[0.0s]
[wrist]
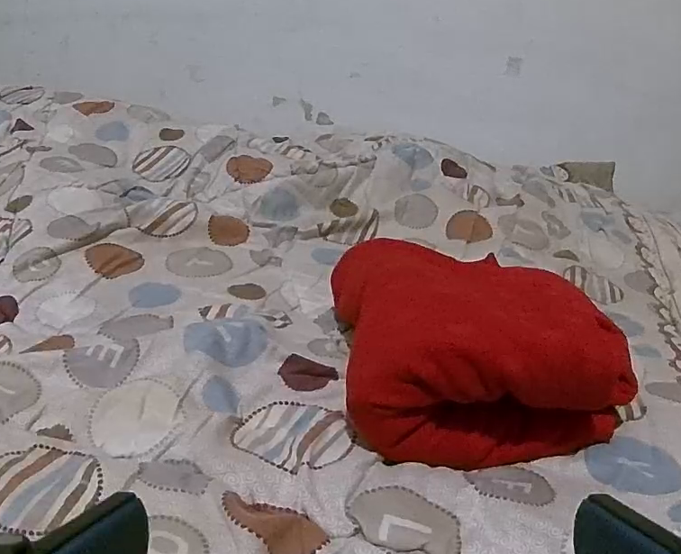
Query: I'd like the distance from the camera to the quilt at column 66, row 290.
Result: 0.618 meters
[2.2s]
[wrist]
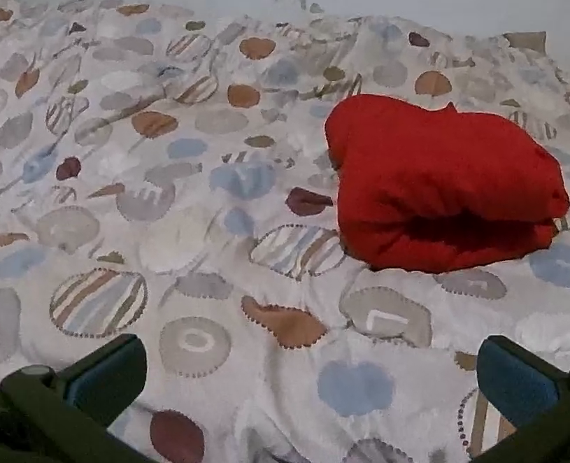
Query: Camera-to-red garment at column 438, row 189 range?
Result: 0.365 meters
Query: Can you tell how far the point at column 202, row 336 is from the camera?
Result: 0.348 meters
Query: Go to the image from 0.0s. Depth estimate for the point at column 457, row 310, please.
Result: 0.416 meters
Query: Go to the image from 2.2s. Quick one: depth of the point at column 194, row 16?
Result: 0.944 meters
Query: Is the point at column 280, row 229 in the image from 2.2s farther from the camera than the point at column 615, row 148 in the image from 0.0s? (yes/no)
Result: No
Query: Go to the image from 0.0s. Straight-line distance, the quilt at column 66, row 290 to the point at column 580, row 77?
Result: 1.506 meters
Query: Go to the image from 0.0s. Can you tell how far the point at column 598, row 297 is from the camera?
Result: 0.746 meters
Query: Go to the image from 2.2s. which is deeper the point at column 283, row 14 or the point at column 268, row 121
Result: The point at column 283, row 14
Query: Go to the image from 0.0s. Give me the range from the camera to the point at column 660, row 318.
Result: 0.713 meters
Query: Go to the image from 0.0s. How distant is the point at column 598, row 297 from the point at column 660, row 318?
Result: 0.079 meters
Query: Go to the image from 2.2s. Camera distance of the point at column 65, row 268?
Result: 0.427 meters
